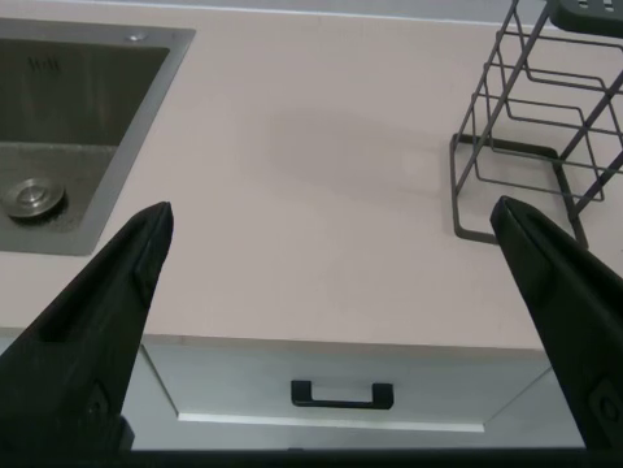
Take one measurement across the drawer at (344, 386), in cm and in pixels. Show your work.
True size ≈ 35.1 cm
Edge pixels: (162, 379), (519, 393)
Size in pixels = √((519 - 162)² + (393 - 379)²) = 357 px
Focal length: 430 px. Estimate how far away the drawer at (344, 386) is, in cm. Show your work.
Depth = focal length · true size / size in pixels = 430 · 35.1 / 357 = 42.3 cm
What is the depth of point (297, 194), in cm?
41.9
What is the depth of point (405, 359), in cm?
35.1
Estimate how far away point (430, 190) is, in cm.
43.1
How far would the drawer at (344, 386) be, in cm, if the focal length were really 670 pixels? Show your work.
Depth = focal length · true size / size in pixels = 670 · 35.1 / 357 = 65.9 cm
